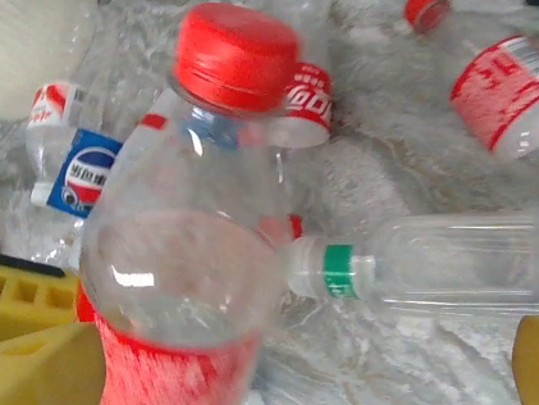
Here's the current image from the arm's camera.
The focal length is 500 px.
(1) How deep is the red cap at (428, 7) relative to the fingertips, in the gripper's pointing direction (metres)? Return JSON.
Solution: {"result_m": 0.281}
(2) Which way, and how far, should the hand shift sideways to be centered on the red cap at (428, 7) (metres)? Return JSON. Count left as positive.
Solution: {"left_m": -0.085}
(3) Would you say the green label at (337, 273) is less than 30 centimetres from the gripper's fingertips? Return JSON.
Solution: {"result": true}
